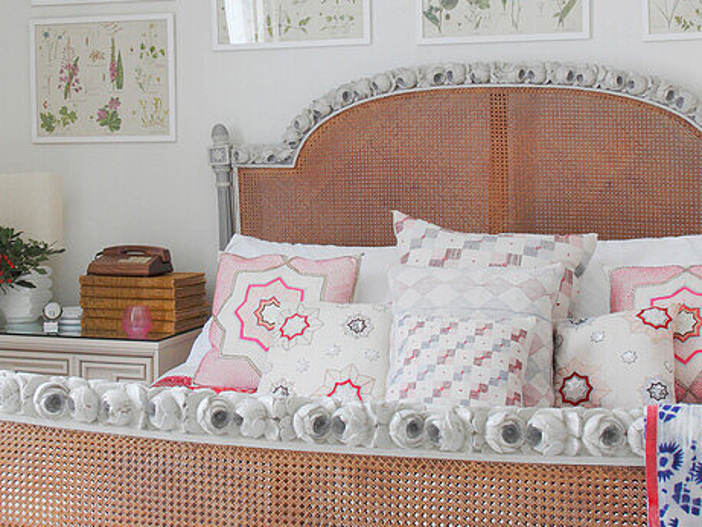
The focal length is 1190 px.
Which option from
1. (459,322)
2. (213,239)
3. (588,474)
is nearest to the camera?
(588,474)

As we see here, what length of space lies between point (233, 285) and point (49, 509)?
1.58 meters

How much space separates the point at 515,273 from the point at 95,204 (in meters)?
1.80

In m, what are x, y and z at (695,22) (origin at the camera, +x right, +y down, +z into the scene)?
(1.09, -0.77, 3.82)

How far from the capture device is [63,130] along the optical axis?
4.33m

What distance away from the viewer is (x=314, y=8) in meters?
4.08

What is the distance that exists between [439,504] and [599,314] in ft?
5.73

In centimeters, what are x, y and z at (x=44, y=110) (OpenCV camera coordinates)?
(-114, -57, 435)

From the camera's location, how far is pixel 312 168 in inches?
157

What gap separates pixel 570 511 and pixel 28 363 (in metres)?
2.53

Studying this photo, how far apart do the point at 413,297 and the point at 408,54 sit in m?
1.12

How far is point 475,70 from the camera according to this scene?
3.85 metres

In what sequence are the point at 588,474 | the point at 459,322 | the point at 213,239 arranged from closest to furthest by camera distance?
the point at 588,474
the point at 459,322
the point at 213,239

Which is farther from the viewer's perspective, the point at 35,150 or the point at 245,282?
the point at 35,150

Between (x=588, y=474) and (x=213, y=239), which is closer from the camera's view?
(x=588, y=474)

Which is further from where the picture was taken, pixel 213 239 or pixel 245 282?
pixel 213 239

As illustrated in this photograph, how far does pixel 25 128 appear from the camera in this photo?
4.39 m

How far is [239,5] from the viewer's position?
413cm

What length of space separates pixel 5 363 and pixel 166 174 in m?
0.87

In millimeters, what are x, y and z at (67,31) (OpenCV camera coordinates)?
(-1045, -856, 4292)

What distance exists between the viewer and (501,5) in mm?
3937

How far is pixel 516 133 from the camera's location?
152 inches

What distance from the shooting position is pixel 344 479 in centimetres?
190
